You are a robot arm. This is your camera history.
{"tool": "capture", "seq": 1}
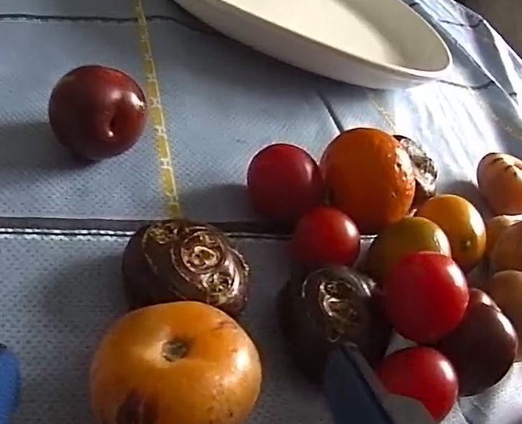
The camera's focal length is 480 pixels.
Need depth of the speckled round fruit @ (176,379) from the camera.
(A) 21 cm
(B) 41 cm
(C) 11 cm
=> (C) 11 cm
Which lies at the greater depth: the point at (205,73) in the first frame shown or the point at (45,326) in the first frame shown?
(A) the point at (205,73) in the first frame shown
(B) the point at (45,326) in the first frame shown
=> (A) the point at (205,73) in the first frame shown
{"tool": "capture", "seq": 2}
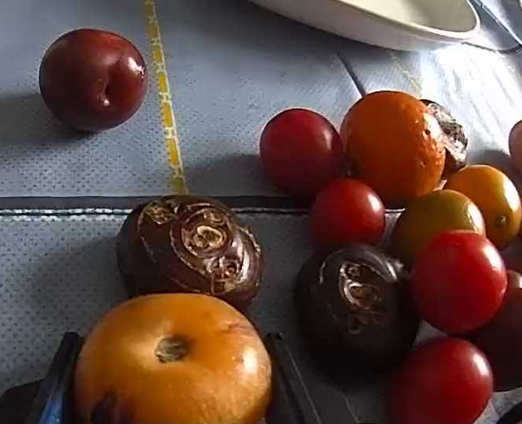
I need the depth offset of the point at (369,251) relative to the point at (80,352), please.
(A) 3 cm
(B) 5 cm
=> (B) 5 cm
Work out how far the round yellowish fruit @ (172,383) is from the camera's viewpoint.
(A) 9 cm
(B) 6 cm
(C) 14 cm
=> (A) 9 cm
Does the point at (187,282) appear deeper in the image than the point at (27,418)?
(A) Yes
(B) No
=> (A) Yes
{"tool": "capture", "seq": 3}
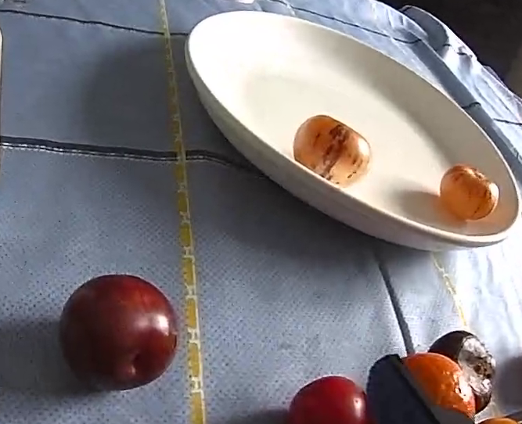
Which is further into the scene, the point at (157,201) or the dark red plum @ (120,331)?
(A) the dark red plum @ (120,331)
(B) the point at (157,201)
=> (B) the point at (157,201)
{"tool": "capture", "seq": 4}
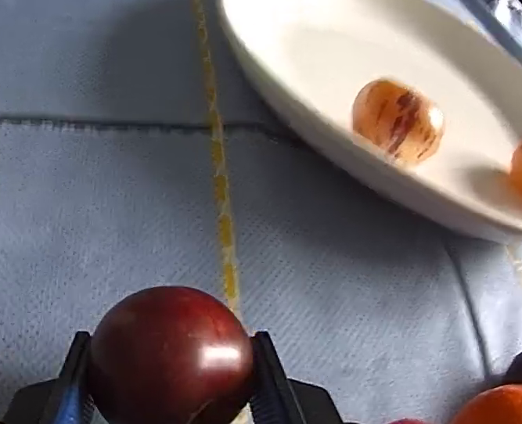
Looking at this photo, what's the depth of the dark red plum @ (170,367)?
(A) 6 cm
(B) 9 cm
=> (B) 9 cm
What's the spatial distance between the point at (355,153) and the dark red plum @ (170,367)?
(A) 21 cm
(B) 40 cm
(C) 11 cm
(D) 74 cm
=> (C) 11 cm
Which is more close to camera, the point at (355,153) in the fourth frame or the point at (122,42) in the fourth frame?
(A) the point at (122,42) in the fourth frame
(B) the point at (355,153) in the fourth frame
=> (B) the point at (355,153) in the fourth frame
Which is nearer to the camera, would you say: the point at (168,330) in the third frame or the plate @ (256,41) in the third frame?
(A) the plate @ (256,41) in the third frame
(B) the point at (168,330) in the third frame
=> (B) the point at (168,330) in the third frame
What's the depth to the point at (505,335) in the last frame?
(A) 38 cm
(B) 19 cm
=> (B) 19 cm
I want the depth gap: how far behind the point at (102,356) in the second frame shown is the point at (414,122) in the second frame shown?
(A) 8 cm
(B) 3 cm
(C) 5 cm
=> (A) 8 cm
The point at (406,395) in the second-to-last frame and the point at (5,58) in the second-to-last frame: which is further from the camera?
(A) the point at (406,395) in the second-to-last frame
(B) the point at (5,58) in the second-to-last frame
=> (B) the point at (5,58) in the second-to-last frame
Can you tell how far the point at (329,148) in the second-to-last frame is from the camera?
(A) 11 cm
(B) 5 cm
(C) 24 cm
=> (C) 24 cm
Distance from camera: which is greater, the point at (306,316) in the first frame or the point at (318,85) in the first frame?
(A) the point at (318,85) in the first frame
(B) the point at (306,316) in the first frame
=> (A) the point at (318,85) in the first frame
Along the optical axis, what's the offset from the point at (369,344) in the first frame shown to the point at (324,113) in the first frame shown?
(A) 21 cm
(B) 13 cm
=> (B) 13 cm
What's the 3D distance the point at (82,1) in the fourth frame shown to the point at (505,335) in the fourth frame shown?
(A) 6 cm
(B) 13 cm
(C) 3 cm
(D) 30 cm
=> (D) 30 cm
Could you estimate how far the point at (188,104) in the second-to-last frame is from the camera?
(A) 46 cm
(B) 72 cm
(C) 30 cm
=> (C) 30 cm
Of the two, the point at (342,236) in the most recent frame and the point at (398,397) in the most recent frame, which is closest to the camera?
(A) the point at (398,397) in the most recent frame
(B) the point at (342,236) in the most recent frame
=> (A) the point at (398,397) in the most recent frame
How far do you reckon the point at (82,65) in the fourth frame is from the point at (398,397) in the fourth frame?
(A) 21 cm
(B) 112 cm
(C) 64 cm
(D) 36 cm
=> (A) 21 cm
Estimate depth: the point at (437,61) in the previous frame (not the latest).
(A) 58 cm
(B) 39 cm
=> (A) 58 cm
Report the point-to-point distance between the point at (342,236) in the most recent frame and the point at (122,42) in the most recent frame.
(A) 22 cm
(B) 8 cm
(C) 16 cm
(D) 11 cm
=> (C) 16 cm
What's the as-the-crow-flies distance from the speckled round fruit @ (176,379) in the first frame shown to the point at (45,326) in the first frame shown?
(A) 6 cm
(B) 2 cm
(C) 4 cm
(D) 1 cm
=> (A) 6 cm
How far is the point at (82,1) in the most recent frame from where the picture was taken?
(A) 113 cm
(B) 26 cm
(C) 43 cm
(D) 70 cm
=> (B) 26 cm
